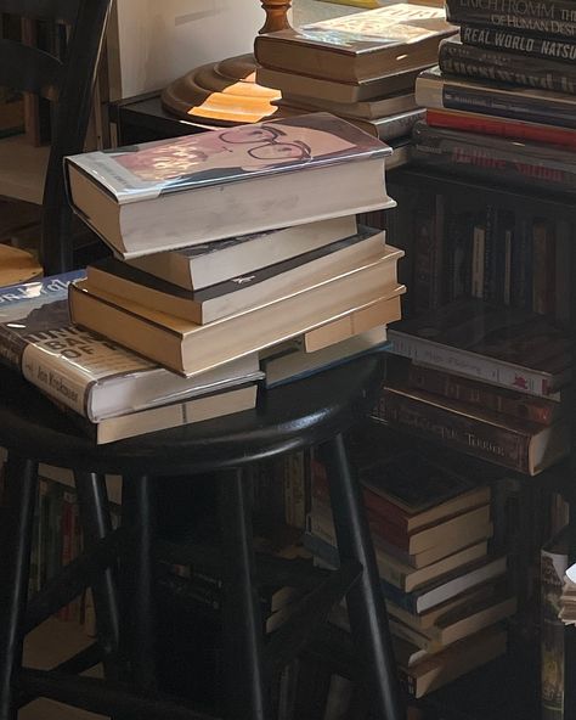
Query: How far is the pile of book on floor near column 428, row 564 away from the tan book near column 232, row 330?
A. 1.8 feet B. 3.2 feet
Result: A
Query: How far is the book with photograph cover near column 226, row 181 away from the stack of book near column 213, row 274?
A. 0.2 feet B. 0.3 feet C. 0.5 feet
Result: A
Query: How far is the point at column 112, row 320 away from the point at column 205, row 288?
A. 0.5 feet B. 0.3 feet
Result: B
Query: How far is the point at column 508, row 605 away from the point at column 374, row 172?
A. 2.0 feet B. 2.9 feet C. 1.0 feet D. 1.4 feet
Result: A
